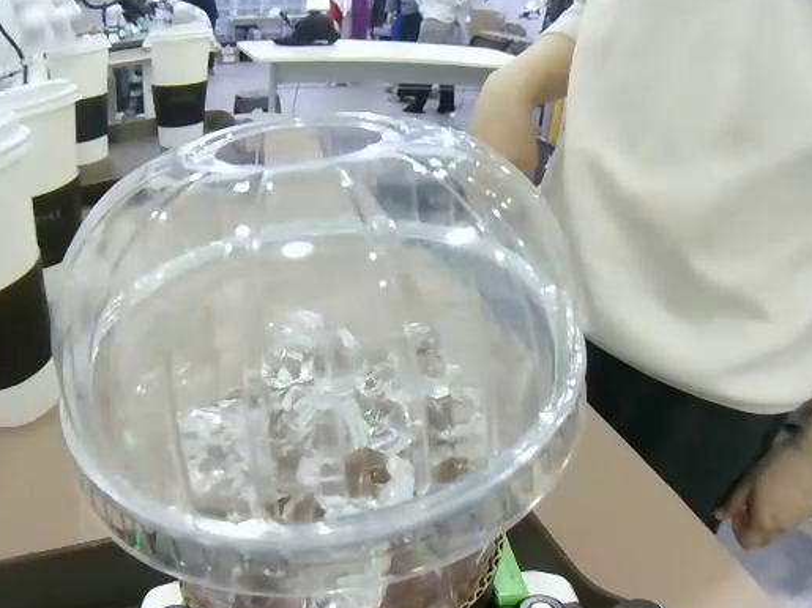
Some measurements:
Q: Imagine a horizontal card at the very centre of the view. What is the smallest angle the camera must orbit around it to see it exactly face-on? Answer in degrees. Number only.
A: 60
